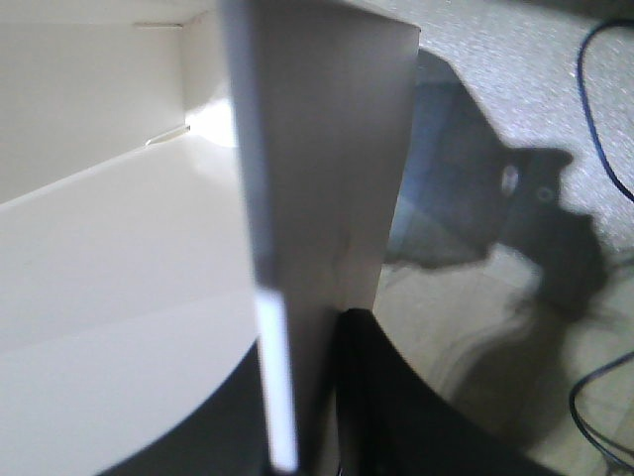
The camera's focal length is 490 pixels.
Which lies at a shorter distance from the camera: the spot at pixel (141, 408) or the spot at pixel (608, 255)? the spot at pixel (141, 408)
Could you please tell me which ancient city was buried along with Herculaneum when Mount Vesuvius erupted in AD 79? The city was Pompeii.
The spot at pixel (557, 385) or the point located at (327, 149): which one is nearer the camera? Looks like the point located at (327, 149).
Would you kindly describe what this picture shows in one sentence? This blurry close-up shows a grey, panel-like object standing upright in the middle, with large pale surfaces to the left, a black shape at the bottom, and dark shadows and a thin dark line over a greyish surface to the right.
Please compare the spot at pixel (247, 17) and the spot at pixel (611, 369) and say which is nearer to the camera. The spot at pixel (247, 17).
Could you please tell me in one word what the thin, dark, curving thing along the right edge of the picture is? Cable
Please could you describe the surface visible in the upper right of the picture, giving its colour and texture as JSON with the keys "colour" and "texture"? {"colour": "grey", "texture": "speckled"}
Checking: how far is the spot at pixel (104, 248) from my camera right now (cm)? Roughly 34.1cm from the viewpoint.
